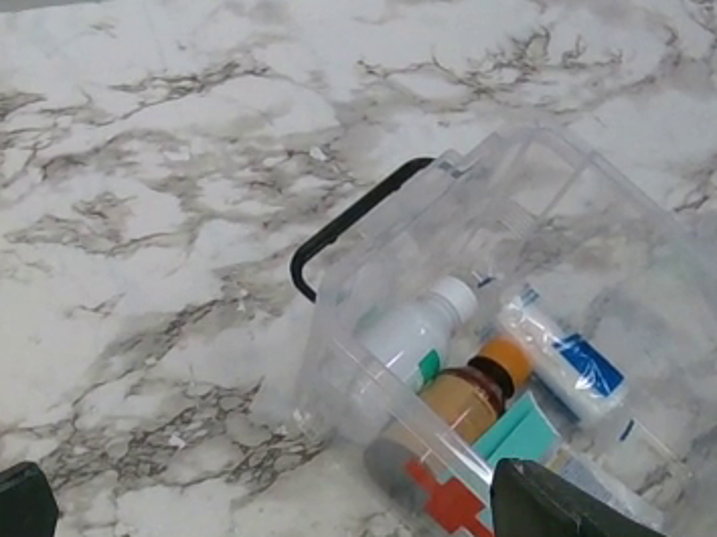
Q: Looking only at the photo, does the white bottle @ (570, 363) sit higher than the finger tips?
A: yes
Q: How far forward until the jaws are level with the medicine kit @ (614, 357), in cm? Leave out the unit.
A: 23.0
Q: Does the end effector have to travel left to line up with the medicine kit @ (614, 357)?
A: no
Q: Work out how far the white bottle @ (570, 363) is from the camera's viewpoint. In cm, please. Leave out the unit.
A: 42.7
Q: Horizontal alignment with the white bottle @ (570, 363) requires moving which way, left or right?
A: right
